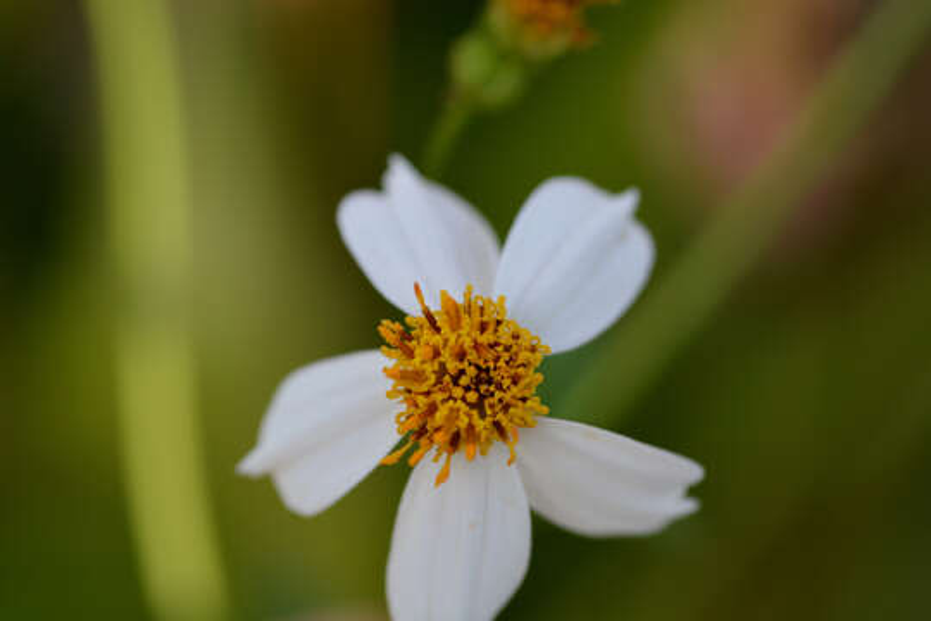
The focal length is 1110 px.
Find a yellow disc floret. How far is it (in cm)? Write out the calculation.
Pixel: (462, 378)
Opposite edges: (440, 483), (480, 295)
Span in the image = √((480 − 440)² + (483 − 295)²) = 192 px
Physical span ≈ 1.1 cm
Distance = focal length × physical span ÷ span in the image = 1110 × 1.1 ÷ 192 = 6.4 cm
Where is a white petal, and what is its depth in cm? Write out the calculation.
Pixel: (602, 480)
Opposite edges: (518, 459), (697, 504)
Span in the image = √((697 − 518)² + (504 − 459)²) = 185 px
Physical span ≈ 1.0 cm
Distance = focal length × physical span ÷ span in the image = 1110 × 1.0 ÷ 185 = 6.0 cm
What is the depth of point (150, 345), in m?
0.097
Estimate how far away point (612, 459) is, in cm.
6.2
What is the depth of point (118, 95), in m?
0.097
